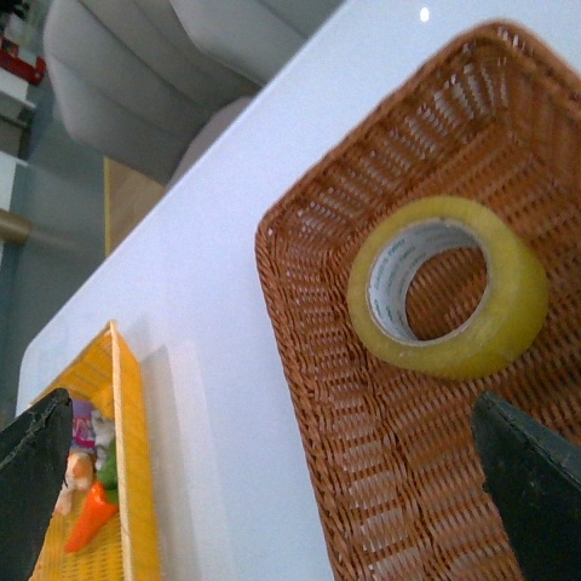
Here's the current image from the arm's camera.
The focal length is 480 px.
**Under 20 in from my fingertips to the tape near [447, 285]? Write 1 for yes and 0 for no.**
1

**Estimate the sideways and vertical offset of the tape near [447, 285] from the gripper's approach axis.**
right: 5.6 in / down: 3.7 in

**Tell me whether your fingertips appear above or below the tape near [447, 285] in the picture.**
below

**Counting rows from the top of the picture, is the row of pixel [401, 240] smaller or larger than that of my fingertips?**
smaller

